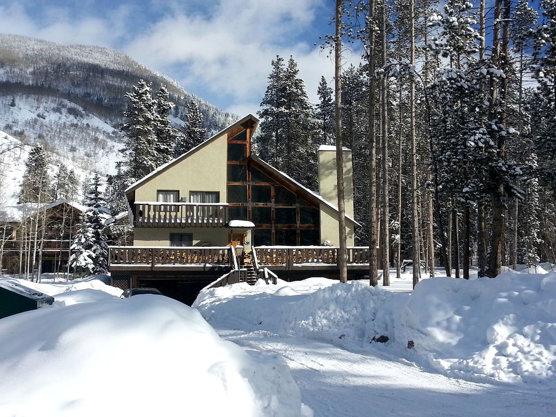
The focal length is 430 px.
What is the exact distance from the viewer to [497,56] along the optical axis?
13.3m

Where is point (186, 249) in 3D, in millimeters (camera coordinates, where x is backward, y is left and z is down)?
(-21719, 4567, 2060)

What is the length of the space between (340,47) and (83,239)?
28.7m

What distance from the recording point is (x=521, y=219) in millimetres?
36125

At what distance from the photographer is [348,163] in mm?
25703

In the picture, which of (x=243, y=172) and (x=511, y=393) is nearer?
(x=511, y=393)

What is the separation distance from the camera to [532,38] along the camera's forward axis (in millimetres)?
13125

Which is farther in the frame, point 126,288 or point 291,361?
point 126,288

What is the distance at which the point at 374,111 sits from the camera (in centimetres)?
1652

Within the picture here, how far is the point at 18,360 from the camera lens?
358cm

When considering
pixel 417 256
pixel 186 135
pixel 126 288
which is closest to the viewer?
pixel 417 256

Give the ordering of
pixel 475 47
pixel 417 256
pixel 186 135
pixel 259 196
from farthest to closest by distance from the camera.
pixel 186 135 → pixel 259 196 → pixel 417 256 → pixel 475 47

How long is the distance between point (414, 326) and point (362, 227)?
92.2 feet

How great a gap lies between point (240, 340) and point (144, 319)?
6.14 metres

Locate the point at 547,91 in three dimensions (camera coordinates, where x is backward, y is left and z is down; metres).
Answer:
(-15.01, -9.33, -4.06)

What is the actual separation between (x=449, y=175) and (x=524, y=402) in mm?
10895

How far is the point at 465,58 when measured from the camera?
18.1 metres

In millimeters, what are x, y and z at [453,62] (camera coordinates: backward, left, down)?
(-17219, -6991, -5816)

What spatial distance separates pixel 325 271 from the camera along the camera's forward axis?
2247 centimetres

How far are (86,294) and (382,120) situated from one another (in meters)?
13.7

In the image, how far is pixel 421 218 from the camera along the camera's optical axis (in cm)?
3319

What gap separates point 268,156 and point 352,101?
29.0 ft

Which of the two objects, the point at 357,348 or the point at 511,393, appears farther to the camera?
the point at 357,348
